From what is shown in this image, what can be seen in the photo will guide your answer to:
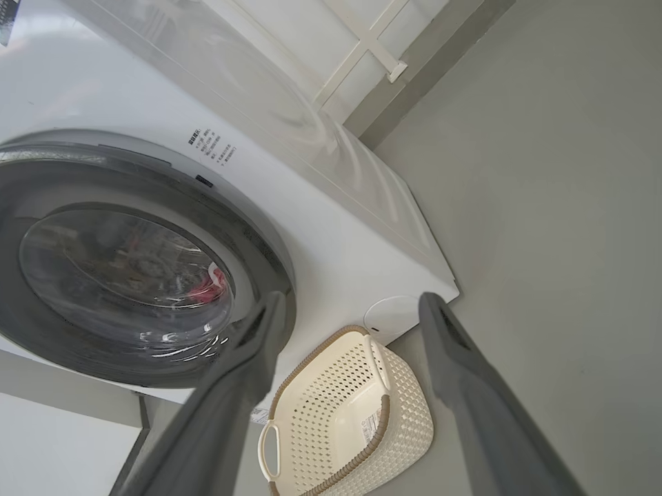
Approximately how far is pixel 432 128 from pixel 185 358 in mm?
877

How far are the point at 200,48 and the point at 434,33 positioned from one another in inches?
38.12

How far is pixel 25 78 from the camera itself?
1.133 feet

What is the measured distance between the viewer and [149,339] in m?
0.62

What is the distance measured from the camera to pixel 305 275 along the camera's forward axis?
530 millimetres

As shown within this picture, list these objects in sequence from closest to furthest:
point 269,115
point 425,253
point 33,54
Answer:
point 33,54, point 269,115, point 425,253

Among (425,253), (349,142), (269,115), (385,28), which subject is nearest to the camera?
(269,115)

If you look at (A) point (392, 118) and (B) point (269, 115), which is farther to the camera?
(A) point (392, 118)

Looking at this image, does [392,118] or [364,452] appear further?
[392,118]

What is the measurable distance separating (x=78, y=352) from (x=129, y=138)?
41.3 centimetres

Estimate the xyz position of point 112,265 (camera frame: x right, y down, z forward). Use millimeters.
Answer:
(-369, 30, 573)

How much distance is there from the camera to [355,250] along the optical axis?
50.8 centimetres

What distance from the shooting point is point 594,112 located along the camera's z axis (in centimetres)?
59.3

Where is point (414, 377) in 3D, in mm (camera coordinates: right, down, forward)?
(139, 221, 556)

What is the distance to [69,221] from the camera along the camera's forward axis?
1.456 feet

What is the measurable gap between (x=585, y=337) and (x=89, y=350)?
2.568 feet

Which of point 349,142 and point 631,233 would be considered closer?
point 631,233

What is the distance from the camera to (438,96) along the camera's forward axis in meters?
1.07

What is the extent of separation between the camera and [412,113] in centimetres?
114.9

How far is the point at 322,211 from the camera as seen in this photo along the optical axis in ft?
1.52

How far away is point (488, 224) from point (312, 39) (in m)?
0.96

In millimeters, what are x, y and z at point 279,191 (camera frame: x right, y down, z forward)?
(-67, -71, 442)

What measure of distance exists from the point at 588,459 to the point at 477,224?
0.43 meters
